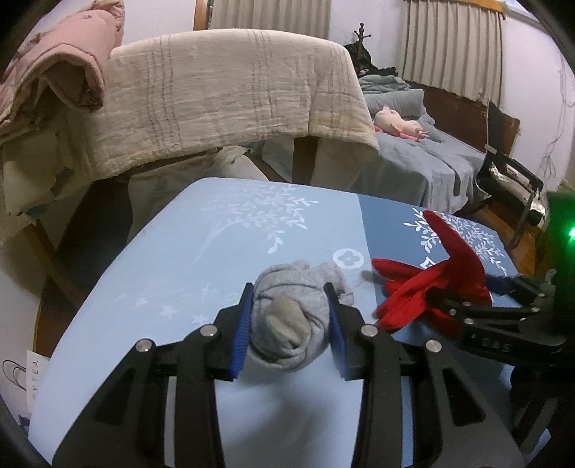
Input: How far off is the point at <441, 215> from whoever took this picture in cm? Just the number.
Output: 30.6
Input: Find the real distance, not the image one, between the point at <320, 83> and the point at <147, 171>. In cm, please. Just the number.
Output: 175.5
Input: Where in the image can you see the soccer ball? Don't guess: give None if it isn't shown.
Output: None
